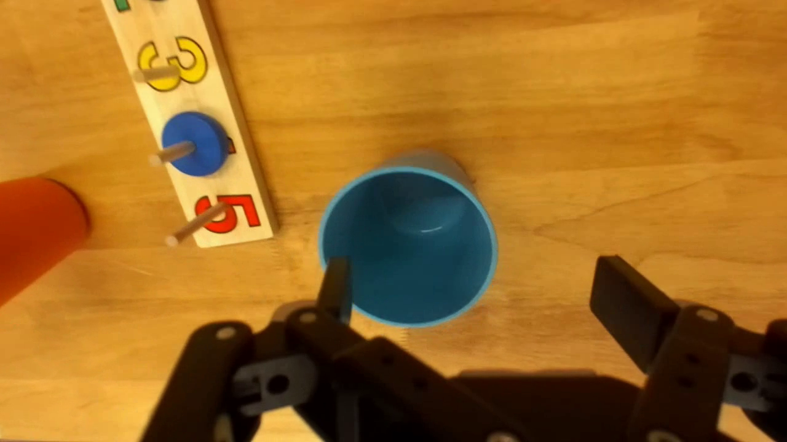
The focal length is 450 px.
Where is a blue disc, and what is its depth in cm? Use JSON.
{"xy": [189, 126], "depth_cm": 25.5}
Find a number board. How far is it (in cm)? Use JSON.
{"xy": [165, 28], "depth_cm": 24.7}
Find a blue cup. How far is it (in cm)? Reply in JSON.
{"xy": [406, 224], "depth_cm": 28.0}
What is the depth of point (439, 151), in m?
0.26
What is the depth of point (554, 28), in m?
0.23
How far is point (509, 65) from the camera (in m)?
0.24
